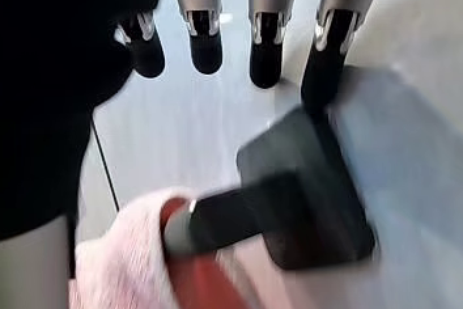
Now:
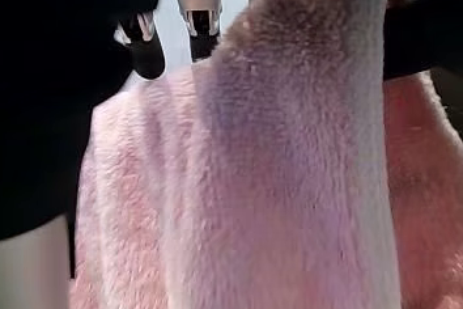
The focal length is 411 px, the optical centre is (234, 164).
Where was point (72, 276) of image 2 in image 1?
on the gripper
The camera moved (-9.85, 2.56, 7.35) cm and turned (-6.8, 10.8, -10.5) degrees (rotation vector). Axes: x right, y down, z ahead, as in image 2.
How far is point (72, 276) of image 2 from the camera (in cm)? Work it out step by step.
Same point in image 1: it moves with the camera, so can't triangulate
Depth by eye: about 8.1 cm
